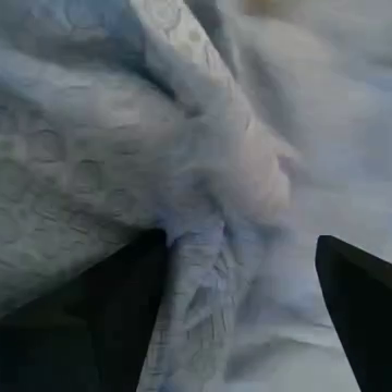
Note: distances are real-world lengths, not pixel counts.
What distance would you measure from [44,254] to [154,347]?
38 millimetres

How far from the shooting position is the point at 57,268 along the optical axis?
86 millimetres

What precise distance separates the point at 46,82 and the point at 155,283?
54 mm

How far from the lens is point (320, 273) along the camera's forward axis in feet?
0.336

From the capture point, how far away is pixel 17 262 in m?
0.081

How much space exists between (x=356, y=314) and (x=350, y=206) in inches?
2.76

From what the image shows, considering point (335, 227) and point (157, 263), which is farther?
point (335, 227)

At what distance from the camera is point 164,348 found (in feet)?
0.310

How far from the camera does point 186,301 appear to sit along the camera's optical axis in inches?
3.80

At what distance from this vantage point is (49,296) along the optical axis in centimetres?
6.9

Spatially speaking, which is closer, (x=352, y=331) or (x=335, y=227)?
(x=352, y=331)

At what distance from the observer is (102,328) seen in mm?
62

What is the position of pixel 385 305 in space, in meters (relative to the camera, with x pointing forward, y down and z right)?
(0.070, 0.022, 0.039)

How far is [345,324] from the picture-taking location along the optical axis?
8.7cm

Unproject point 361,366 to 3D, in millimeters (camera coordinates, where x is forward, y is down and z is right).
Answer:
(80, 40, 39)
